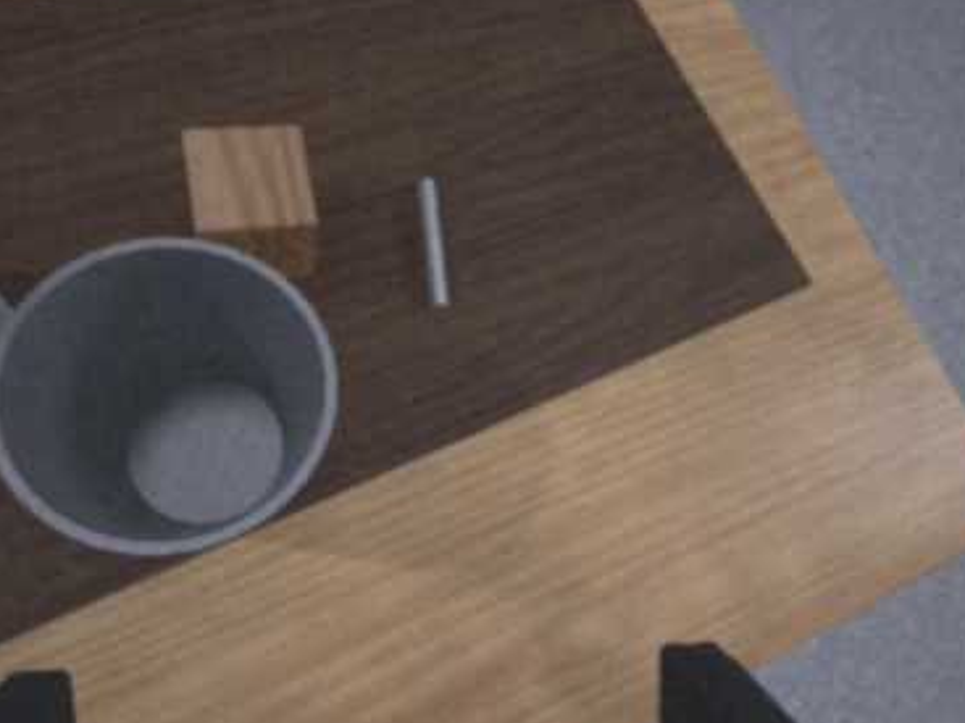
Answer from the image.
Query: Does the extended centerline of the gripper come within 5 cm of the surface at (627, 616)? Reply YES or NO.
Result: NO
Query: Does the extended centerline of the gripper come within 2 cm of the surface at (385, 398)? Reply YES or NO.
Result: NO
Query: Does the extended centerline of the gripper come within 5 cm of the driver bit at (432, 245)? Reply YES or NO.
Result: NO
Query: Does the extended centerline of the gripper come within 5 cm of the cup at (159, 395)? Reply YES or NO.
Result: NO
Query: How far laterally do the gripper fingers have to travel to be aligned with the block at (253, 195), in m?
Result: Left 0.052 m
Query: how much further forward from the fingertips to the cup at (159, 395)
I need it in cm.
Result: ~14.8 cm
